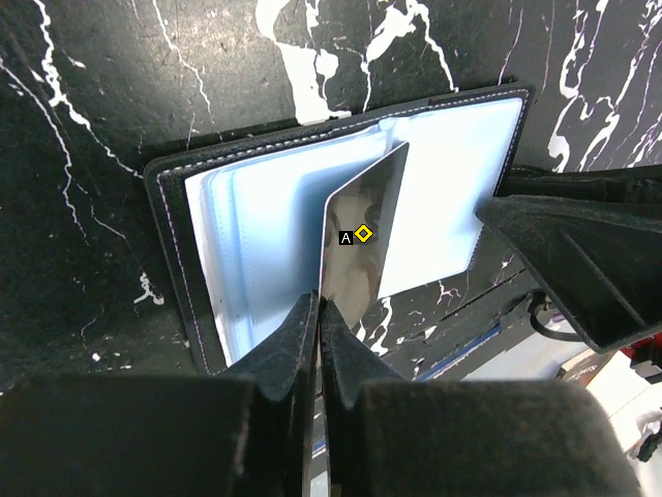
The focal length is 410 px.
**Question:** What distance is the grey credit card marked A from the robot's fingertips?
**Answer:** 0.03 m

